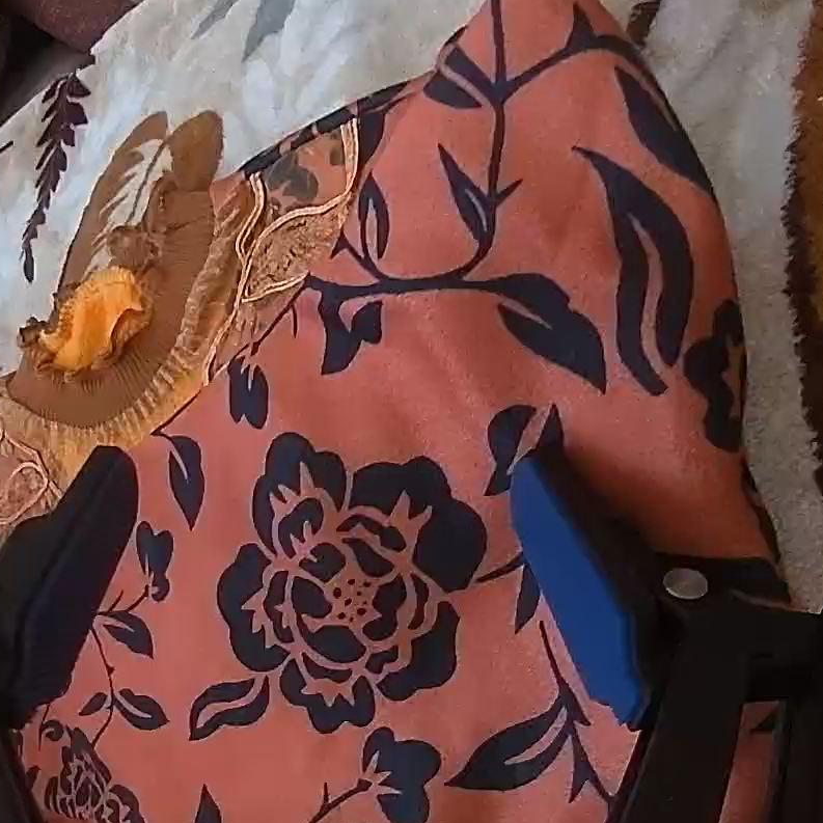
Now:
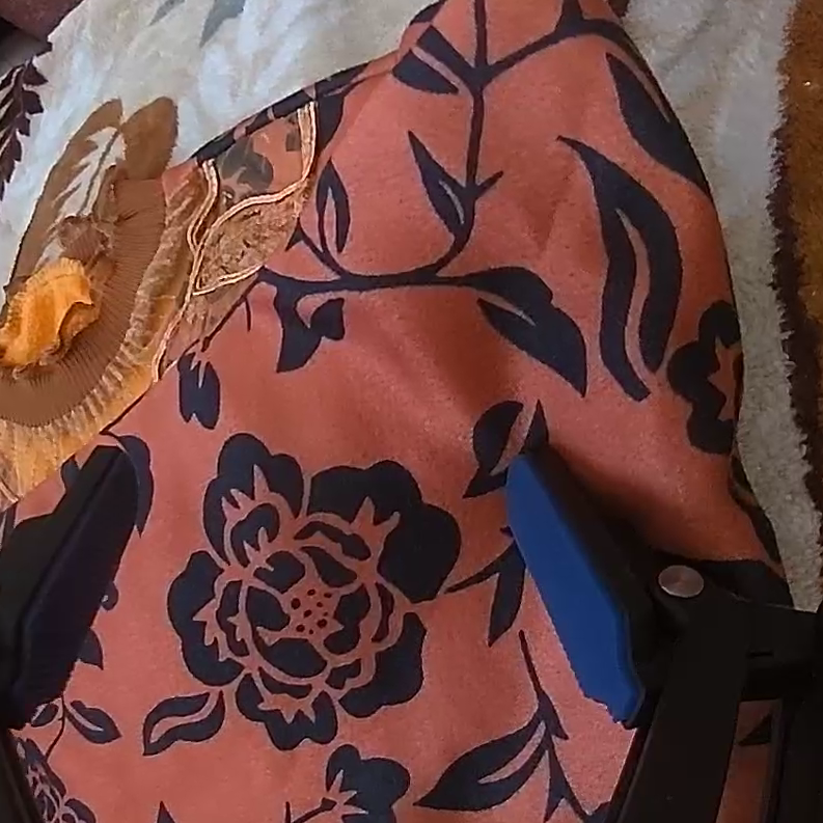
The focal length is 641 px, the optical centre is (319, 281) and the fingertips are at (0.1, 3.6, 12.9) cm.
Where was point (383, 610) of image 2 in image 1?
[418, 599]
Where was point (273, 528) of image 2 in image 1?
[317, 521]
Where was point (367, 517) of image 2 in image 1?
[403, 510]
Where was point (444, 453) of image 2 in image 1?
[470, 450]
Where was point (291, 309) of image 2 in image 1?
[333, 314]
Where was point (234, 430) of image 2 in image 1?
[281, 429]
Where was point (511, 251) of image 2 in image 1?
[528, 257]
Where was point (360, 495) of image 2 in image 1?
[397, 489]
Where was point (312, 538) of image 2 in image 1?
[353, 530]
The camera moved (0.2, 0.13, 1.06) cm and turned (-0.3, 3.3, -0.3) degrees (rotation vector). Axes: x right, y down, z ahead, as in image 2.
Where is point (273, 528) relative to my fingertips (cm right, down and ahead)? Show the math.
Match in image 1: (317, 521)
Lens distortion: too large to triangulate
Estimated depth ≈ 13.9 cm
Right of the camera ≈ -1.0 cm
Down from the camera ≈ 5.7 cm
Offset = (right, down, depth) - fingertips = (-1.0, 5.7, 13.9) - (0.1, 3.6, 12.9) = (-1.1, 2.1, 1.0) cm
Between the fingers? no
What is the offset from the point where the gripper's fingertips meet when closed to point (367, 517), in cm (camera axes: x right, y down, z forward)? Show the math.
Match in image 1: (403, 510)
Lens distortion: small
With the camera's turn undone = (403, 510) rotated by (0.3, -3.3, 0.3) degrees = (364, 505)
Parallax in y = 505 - 517 = -12 px
Pixels from centre = 505 - 281 = 224 px
Depth = (focal length × move down - pixels from centre × move ahead) / parallax = (641 × 0.13 - 224 × 1.06) / (-12) = (83.33 - 237.44) / (-12) = -154.11 / (-12) = 12.8 cm
Right of the camera ≈ 1.0 cm
Down from the camera ≈ 5.0 cm
Offset = (right, down, depth) - fingertips = (1.0, 5.0, 12.8) - (0.1, 3.6, 12.9) = (0.9, 1.4, -0.1) cm
Between the fingers? maybe
